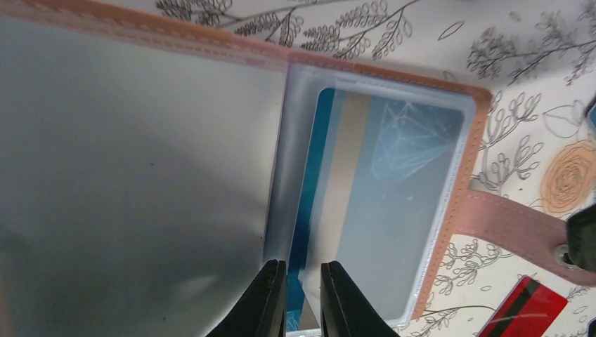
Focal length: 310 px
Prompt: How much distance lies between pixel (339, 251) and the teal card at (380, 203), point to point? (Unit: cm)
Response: Approx. 2.2 cm

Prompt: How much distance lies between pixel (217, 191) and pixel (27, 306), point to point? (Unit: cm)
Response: Approx. 6.2 cm

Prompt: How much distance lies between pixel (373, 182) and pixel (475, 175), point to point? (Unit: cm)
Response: Approx. 5.8 cm

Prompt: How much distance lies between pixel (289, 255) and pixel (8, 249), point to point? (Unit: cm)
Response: Approx. 7.7 cm

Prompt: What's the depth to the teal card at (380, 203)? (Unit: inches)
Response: Approx. 4.1 in

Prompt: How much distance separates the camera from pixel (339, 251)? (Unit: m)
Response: Approx. 0.106 m

